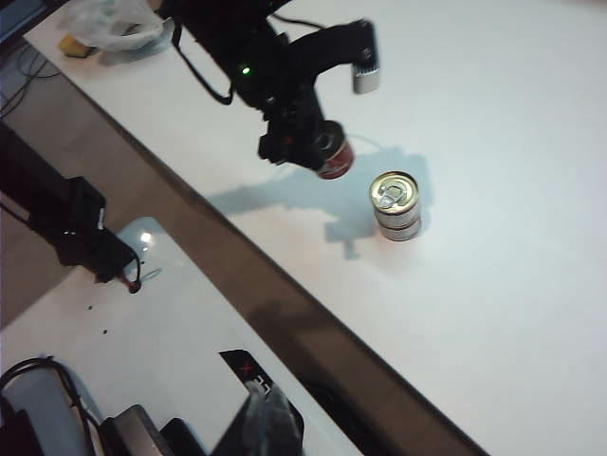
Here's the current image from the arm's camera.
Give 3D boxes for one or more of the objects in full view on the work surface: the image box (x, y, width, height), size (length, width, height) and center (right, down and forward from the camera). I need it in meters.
silver tin can: [369, 171, 52, 69], [0.053, 0.050, 0.075], [0.110, -0.020, 0.503] m

